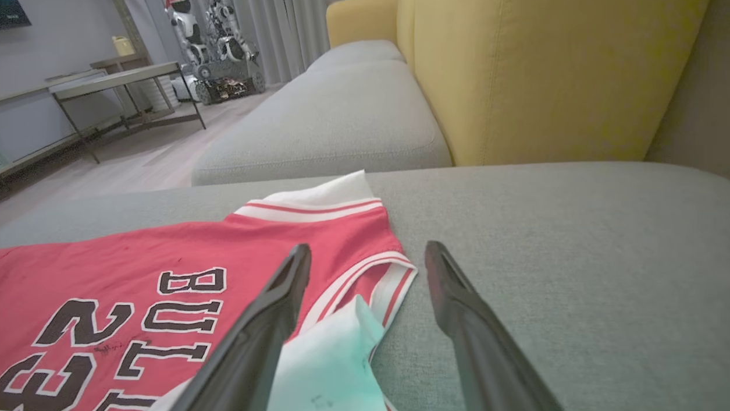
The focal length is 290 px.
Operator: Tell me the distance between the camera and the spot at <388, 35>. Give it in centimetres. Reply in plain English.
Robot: Depth: 253.2 centimetres.
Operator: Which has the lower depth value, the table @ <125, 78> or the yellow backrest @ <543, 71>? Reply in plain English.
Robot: The yellow backrest.
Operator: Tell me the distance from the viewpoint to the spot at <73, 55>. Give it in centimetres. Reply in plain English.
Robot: It's about 239.9 centimetres away.
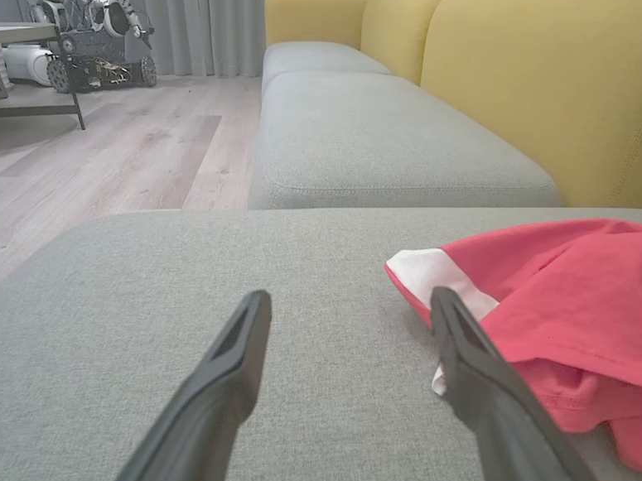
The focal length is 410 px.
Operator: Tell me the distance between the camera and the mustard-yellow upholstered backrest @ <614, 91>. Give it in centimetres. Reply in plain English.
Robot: Depth: 65.6 centimetres.
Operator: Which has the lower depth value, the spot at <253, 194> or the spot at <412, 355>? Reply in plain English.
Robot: The spot at <412, 355>.
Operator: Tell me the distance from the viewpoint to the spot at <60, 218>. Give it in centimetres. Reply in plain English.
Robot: It's about 128.2 centimetres away.
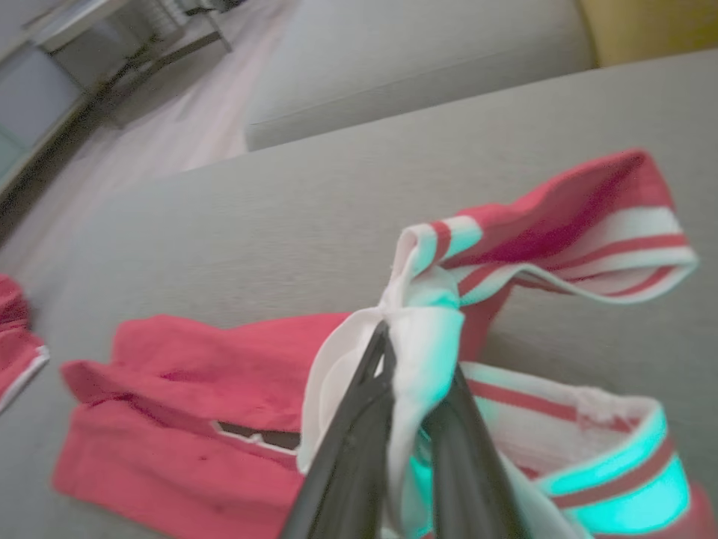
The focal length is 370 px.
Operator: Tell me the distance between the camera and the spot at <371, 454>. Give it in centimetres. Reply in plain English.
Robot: Depth: 6.5 centimetres.
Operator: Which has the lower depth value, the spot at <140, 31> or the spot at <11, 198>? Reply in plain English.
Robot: The spot at <11, 198>.
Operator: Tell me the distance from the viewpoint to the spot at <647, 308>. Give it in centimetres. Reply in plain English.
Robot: It's about 17.8 centimetres away.
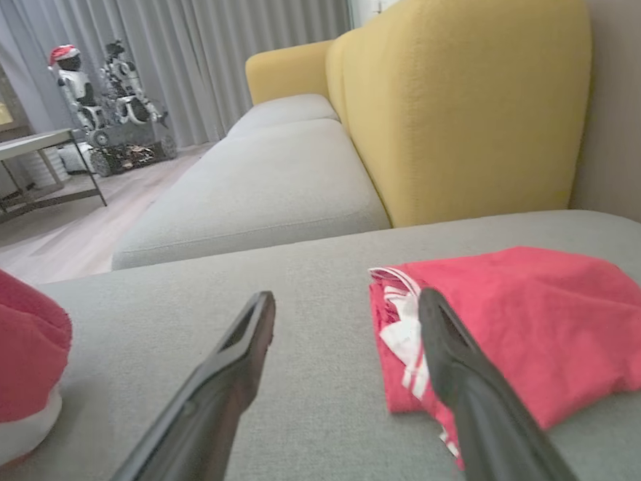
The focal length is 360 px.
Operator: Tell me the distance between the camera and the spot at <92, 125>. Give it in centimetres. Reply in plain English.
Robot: Depth: 342.1 centimetres.
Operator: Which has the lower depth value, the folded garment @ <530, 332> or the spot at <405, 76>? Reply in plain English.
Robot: The folded garment @ <530, 332>.
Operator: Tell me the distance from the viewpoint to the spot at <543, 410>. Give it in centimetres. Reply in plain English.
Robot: It's about 20.0 centimetres away.
